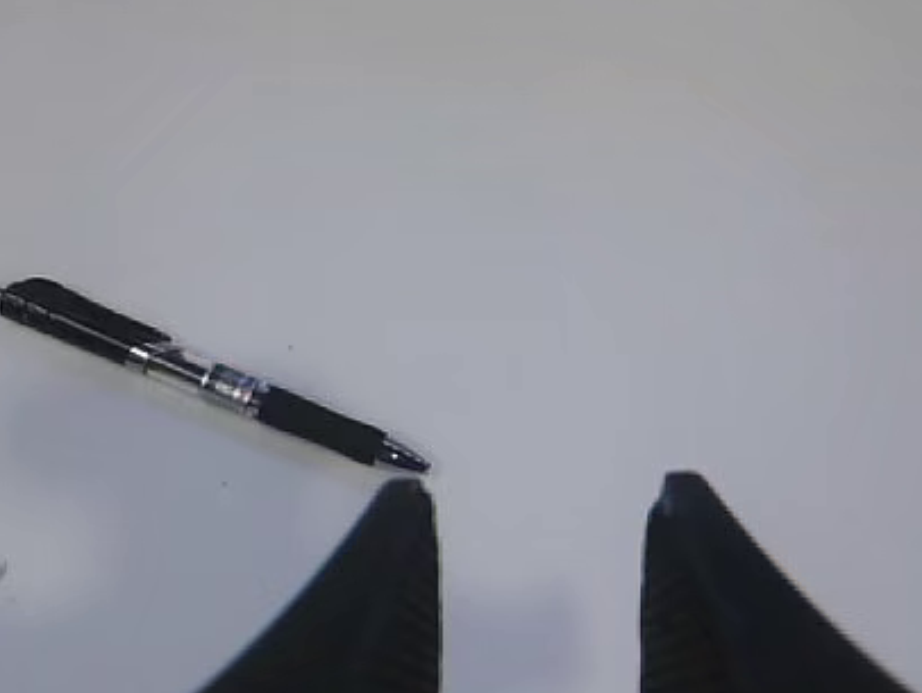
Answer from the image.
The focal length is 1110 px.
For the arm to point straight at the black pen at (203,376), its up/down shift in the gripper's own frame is 9.4 cm down.
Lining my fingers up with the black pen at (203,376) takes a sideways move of 9.7 cm to the left.
